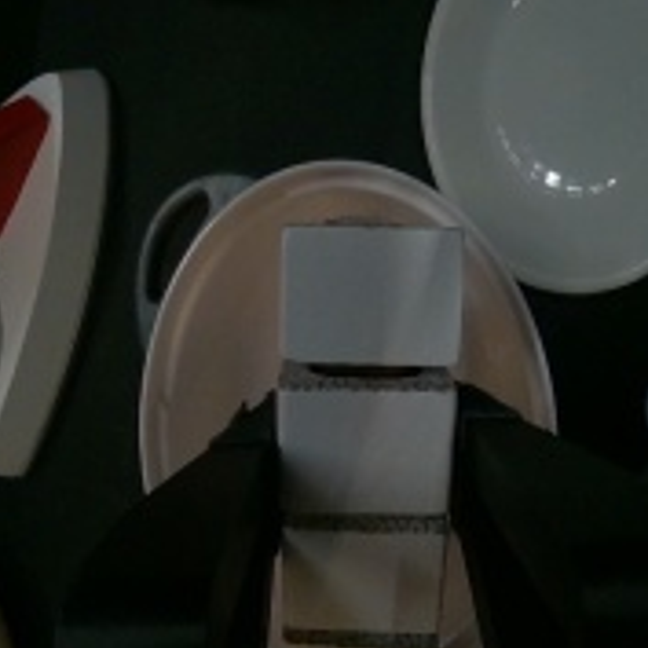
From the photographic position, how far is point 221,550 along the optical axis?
8.0 cm

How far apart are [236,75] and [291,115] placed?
0.084 ft

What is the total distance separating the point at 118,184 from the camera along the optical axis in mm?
236

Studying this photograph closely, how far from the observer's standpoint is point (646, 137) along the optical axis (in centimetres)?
18.8

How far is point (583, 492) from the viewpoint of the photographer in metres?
0.086

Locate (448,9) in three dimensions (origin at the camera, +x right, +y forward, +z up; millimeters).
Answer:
(43, 198, 81)

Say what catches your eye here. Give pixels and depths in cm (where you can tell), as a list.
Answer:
- white sushi roll (375, 334)
- pot (151, 261): 18.0 cm

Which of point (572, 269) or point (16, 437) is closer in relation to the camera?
point (572, 269)

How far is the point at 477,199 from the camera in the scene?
0.197 meters

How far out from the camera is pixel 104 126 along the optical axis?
22.3cm

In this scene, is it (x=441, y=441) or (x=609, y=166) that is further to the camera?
(x=609, y=166)

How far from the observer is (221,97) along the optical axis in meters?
0.225

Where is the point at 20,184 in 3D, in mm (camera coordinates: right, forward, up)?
(-111, 210, 38)

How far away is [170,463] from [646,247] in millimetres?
160

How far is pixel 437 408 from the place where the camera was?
0.107 m

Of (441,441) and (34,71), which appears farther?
(34,71)

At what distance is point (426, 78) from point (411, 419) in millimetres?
122

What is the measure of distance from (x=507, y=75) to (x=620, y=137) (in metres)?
0.041
